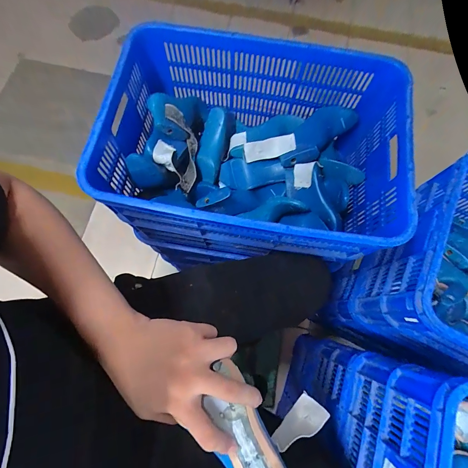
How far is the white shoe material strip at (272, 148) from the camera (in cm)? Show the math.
Edge pixels: (244, 153), (295, 143)
Physical size ≈ 13.5 cm
Size in pixels = √((295 − 244)² + (153 − 143)²) = 52 px
Focal length ≈ 270 px
Depth = focal length × physical size ÷ size in pixels = 270 × 13.5 ÷ 52 = 70.1 cm
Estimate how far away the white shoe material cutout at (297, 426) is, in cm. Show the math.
Edge pixels: (318, 402), (279, 452)
Physical size ≈ 8.7 cm
Size in pixels = √((318 − 279)² + (452 − 402)²) = 63 px
Depth = focal length × physical size ÷ size in pixels = 270 × 8.7 ÷ 63 = 37.3 cm
